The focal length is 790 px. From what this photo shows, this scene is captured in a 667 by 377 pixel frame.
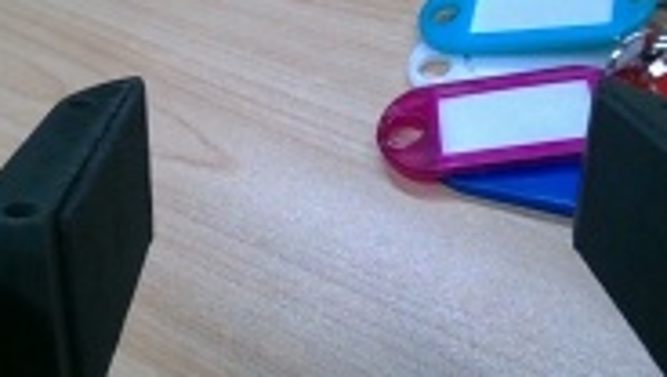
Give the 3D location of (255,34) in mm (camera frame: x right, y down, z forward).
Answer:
(-19, -37, 184)

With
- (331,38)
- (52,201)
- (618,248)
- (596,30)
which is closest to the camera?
(52,201)

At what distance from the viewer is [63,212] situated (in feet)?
0.230

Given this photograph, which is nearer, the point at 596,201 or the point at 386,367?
the point at 596,201

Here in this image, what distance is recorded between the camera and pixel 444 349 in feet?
0.432

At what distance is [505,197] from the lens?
14.5 cm

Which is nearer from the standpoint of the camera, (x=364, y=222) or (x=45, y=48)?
(x=364, y=222)

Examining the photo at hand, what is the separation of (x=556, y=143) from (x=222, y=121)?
0.227 feet

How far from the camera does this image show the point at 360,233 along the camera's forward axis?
14.7 cm

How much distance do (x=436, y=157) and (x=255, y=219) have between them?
0.119ft

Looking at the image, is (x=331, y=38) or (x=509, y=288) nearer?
(x=509, y=288)

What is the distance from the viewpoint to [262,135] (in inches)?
6.49

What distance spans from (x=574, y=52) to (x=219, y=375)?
0.091m

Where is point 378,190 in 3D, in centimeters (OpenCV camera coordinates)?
(0.9, 0.0, 15.2)

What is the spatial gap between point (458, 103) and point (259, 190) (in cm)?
4.3

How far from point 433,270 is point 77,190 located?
80 millimetres

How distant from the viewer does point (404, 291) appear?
139 mm

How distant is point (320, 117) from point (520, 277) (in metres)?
0.054

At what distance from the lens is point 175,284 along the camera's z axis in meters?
0.146

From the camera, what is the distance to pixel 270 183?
0.515 feet

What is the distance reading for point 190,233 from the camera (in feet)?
0.501

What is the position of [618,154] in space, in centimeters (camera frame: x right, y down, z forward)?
(3.2, -0.4, 9.1)

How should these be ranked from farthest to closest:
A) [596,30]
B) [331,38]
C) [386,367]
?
[331,38]
[596,30]
[386,367]
